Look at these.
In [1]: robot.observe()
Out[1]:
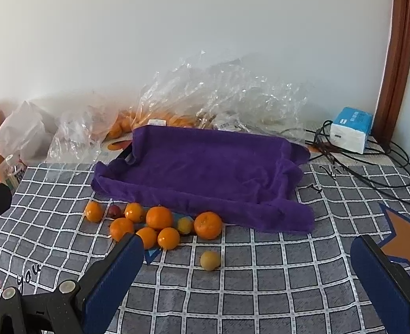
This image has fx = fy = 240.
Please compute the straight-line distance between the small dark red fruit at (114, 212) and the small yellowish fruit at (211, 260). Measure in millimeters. 186 mm
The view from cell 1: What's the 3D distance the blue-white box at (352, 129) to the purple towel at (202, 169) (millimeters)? 342 mm
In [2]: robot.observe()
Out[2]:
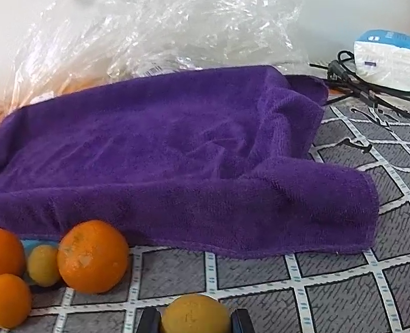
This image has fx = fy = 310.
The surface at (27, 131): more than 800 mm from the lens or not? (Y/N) N
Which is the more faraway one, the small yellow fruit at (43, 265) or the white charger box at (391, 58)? the white charger box
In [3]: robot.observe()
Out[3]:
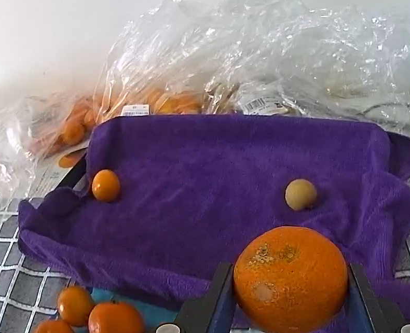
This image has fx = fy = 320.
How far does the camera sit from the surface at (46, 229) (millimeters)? 303 mm
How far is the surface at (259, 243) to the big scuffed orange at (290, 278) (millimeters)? 19 mm
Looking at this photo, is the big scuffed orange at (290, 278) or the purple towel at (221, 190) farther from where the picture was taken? the purple towel
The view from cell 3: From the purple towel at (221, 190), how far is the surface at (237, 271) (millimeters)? 206 mm
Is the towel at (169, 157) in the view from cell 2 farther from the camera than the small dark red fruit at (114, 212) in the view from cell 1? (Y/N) N
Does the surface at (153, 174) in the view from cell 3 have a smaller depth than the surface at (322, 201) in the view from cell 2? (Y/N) N
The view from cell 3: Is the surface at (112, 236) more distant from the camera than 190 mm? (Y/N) Y
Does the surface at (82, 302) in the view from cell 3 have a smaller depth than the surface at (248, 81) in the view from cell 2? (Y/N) Y
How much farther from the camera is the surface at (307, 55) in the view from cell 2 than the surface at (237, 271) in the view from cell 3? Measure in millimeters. 287 mm
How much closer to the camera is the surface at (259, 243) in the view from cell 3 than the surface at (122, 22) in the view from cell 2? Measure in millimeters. 308 mm
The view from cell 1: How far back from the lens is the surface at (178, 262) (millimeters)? 322 mm
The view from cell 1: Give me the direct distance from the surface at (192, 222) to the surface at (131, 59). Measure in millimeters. 488 mm
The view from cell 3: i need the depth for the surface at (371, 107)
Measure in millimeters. 354 mm
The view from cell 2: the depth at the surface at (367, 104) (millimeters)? 296 mm
